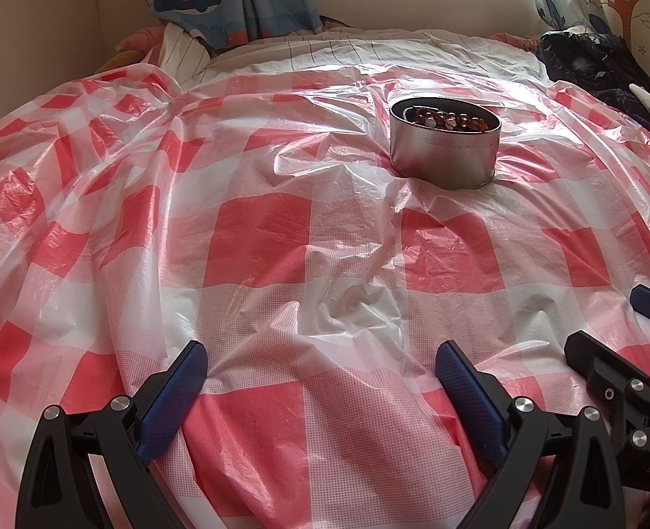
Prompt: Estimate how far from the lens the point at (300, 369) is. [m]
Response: 0.098 meters

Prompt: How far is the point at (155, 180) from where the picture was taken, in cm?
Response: 16.4 centimeters

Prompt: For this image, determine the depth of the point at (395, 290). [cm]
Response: 13.3 centimeters

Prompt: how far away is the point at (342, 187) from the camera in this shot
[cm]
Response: 16.7 centimeters

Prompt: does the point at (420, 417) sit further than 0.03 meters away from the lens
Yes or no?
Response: yes

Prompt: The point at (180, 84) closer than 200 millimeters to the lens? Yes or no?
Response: no

